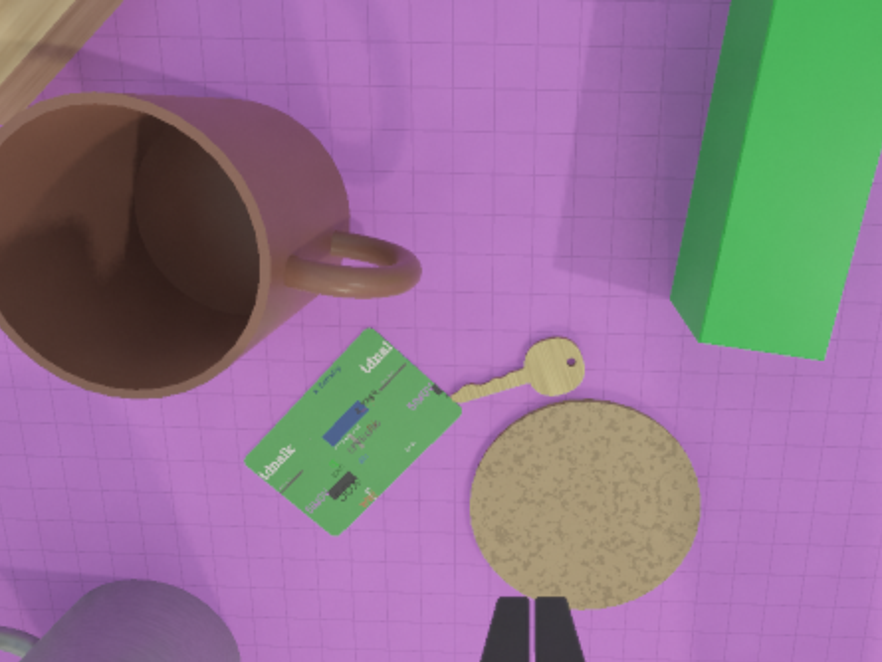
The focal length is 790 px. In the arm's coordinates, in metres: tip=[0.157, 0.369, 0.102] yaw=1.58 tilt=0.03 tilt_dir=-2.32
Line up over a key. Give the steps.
Key: pixel (536, 371)
Spot straight below the gripper: (538, 374)
Offset right in the picture ≈ -0.001 m
Offset up in the picture ≈ 0.001 m
Picture right, in the arm's axes = (cos(yaw), sin(yaw)) = (cos(1.58), sin(1.58)) = (-0.009, 1.000)
Picture up, in the arm's axes = (-sin(yaw), cos(yaw)) = (-1.000, -0.009)
Move = offset right · picture right + offset up · picture up = -0.001 · (-0.009, 1.000) + 0.001 · (-1.000, -0.009) = (-0.001, -0.001) m
Goal = tip + move = (0.157, 0.369) + (-0.001, -0.001) = (0.156, 0.368) m
Distance to move = √((-0.001)² + (-0.001)²) = 0.001 m
Already lined up (within 0.02 m)? 0.001 < 0.02, so yes
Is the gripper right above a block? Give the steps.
Block: pixel (787, 169)
Spot straight below the gripper: (538, 374)
Offset right in the picture ≈ 0.078 m
Offset up in the picture ≈ 0.086 m
Picture right, in the arm's axes = (cos(yaw), sin(yaw)) = (cos(1.58), sin(1.58)) = (-0.009, 1.000)
Picture up, in the arm's axes = (-sin(yaw), cos(yaw)) = (-1.000, -0.009)
Move = offset right · picture right + offset up · picture up = 0.078 · (-0.009, 1.000) + 0.086 · (-1.000, -0.009) = (-0.087, 0.077) m
Goal = tip + move = (0.157, 0.369) + (-0.087, 0.077) = (0.070, 0.446) m
Distance to move = √((-0.087)² + 0.077²) = 0.116 m
Lined up (within 0.02 m)? 0.116 ≥ 0.02, so no
